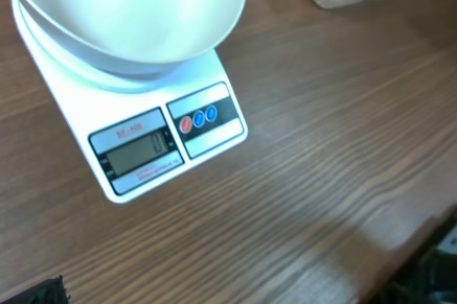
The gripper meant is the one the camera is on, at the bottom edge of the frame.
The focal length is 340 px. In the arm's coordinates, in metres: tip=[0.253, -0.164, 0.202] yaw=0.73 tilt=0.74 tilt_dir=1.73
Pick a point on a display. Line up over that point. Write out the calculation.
Display: pixel (144, 148)
Where the gripper would land: (118, 251)
Error right in the picture: about 0.015 m
Error up in the picture: about 0.087 m
Picture right, in the arm's axes = (cos(yaw), sin(yaw)) = (cos(0.73), sin(0.73)) = (0.745, 0.667)
Picture up, in the arm's axes = (-sin(yaw), cos(yaw)) = (-0.667, 0.745)
Move = error right * picture right + error up * picture up = 0.015 * (0.745, 0.667) + 0.087 * (-0.667, 0.745) = (-0.047, 0.075) m
Goal = tip + move = (0.253, -0.164) + (-0.047, 0.075) = (0.206, -0.089) m
Length of the move = sqrt((-0.047)^2 + 0.075^2) = 0.089 m
Already lined up (within 0.02 m)? 0.089 >= 0.02, so no
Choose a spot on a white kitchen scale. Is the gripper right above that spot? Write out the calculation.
White kitchen scale: pixel (154, 124)
Where the gripper would land: (118, 251)
Error right in the picture: about 0.021 m
Error up in the picture: about 0.109 m
Picture right, in the arm's axes = (cos(yaw), sin(yaw)) = (cos(0.73), sin(0.73)) = (0.745, 0.667)
Picture up, in the arm's axes = (-sin(yaw), cos(yaw)) = (-0.667, 0.745)
Move = error right * picture right + error up * picture up = 0.021 * (0.745, 0.667) + 0.109 * (-0.667, 0.745) = (-0.057, 0.095) m
Goal = tip + move = (0.253, -0.164) + (-0.057, 0.095) = (0.196, -0.069) m
Length of the move = sqrt((-0.057)^2 + 0.095^2) = 0.111 m
Lined up (within 0.02 m)? 0.111 >= 0.02, so no
